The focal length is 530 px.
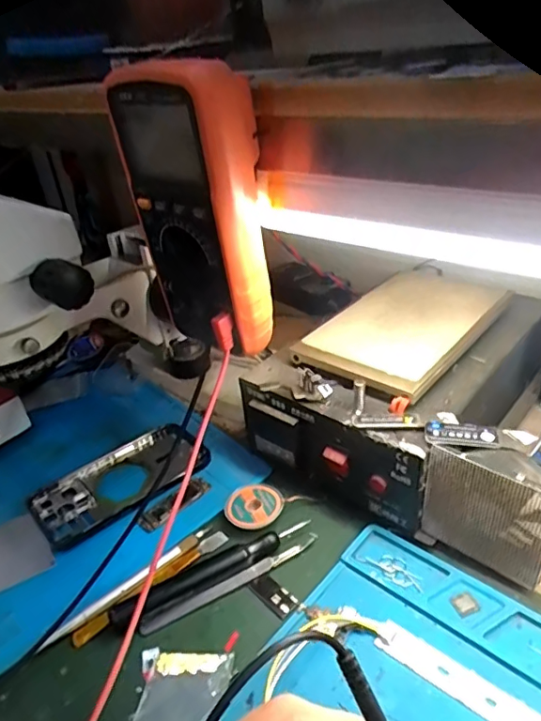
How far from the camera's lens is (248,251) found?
32.7cm

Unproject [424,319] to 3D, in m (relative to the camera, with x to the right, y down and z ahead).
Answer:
(0.132, -0.035, 0.453)

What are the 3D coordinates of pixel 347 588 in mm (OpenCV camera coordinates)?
(52, 154, 355)

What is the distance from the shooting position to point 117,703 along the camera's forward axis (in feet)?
1.018

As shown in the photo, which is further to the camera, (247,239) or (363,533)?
(363,533)

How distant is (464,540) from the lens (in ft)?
1.176

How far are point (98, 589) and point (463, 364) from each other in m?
0.319

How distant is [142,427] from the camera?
51.3 centimetres

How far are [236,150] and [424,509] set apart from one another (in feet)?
0.876

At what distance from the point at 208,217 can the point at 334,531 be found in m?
0.254

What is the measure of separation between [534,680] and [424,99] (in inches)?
12.26

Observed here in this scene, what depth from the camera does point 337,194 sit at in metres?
0.314

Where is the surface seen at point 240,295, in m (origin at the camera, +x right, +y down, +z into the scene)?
(-0.019, -0.041, 0.330)

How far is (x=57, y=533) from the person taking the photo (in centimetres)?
41.4

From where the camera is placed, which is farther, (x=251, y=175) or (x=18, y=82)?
(x=18, y=82)

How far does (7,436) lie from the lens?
1.679ft

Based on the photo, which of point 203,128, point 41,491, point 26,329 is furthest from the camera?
point 41,491

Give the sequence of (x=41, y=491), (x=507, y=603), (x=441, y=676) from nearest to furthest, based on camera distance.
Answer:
(x=441, y=676) < (x=507, y=603) < (x=41, y=491)

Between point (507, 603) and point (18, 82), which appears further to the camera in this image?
point (18, 82)

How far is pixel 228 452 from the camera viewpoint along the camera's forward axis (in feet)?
1.603

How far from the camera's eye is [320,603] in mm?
348

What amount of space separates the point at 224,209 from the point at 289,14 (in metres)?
0.105

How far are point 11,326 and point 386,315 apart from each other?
0.296 m
